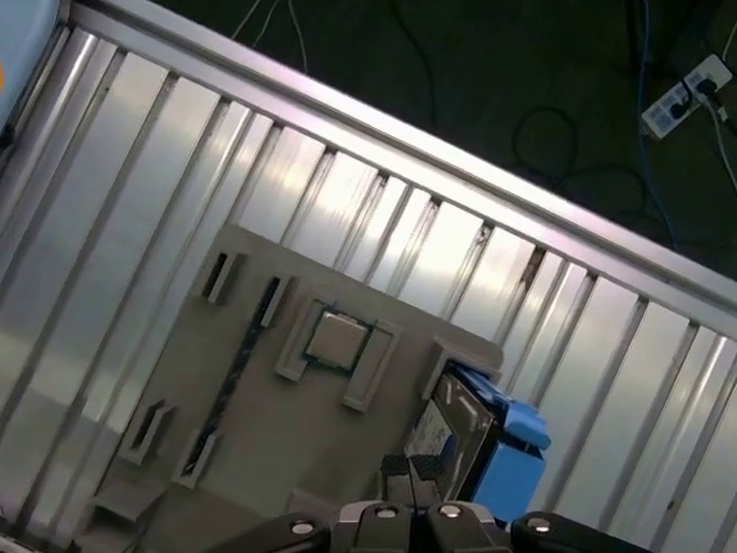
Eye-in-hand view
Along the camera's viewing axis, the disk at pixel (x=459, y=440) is 21 cm out.
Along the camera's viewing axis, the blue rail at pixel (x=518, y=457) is 19 cm out.
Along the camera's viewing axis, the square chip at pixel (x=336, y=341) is 33 cm out.
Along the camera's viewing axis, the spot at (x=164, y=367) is 34 cm out.
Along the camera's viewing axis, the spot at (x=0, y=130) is 32 cm out.
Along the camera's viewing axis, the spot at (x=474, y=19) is 120 cm out.
